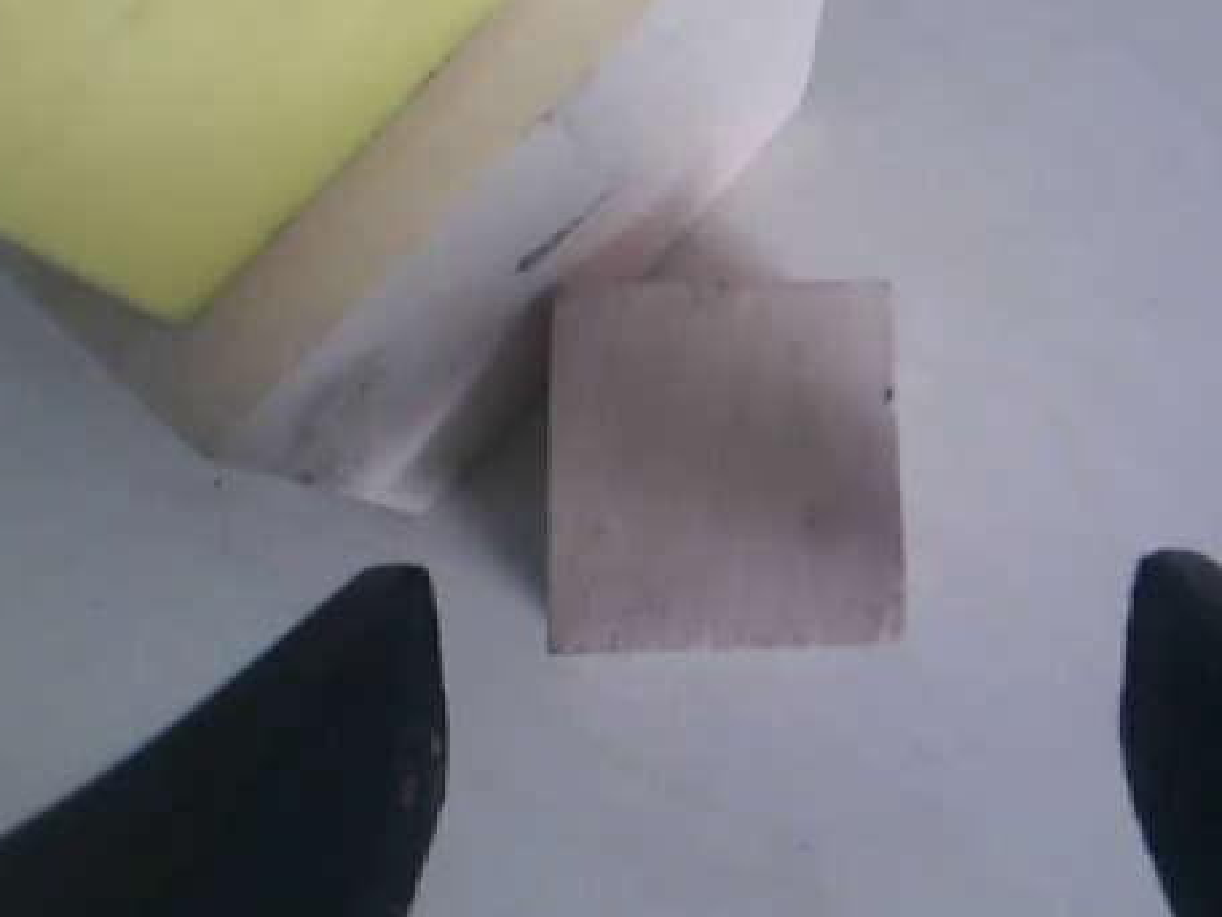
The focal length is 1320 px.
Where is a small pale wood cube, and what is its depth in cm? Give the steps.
Position in the image: (727, 494)
Endpoints: (726, 285), (726, 647)
Span in the image = 647 − 285 = 362 px
Physical span ≈ 3.9 cm
Depth = focal length × physical span / span in the image = 1320 × 3.9 / 362 = 14.2 cm
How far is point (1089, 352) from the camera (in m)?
0.188
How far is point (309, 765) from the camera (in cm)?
9.0
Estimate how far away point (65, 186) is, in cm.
7.9
